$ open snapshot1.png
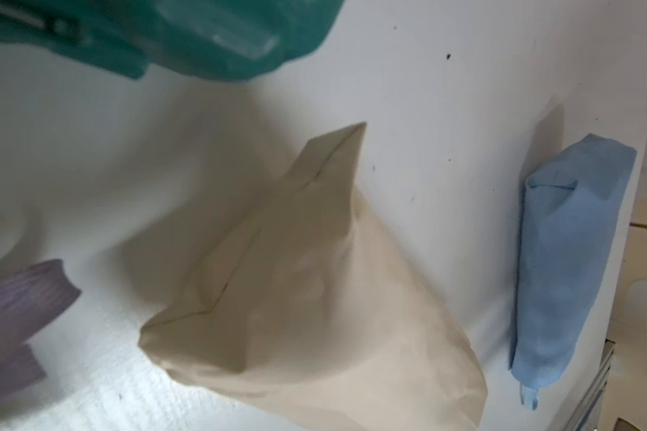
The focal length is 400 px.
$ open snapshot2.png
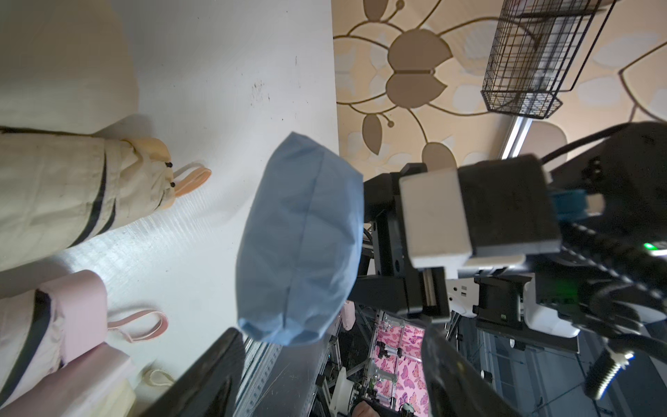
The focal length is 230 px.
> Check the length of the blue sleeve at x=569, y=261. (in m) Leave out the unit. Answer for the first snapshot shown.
0.177
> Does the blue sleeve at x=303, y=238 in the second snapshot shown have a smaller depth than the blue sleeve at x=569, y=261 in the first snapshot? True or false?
True.
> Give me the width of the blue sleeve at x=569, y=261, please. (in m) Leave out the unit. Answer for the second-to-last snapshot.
0.061
